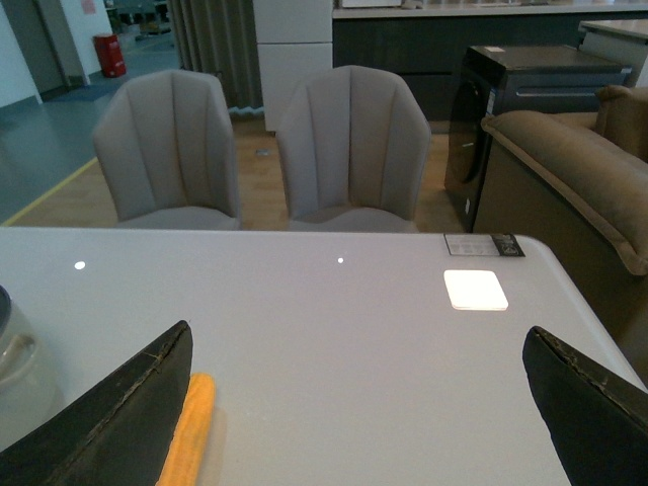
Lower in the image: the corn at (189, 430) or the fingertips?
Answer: the corn at (189, 430)
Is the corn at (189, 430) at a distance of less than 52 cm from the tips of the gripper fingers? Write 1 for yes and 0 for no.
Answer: 1
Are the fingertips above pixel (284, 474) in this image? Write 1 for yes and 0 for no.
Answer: 1
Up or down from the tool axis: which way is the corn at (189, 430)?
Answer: down
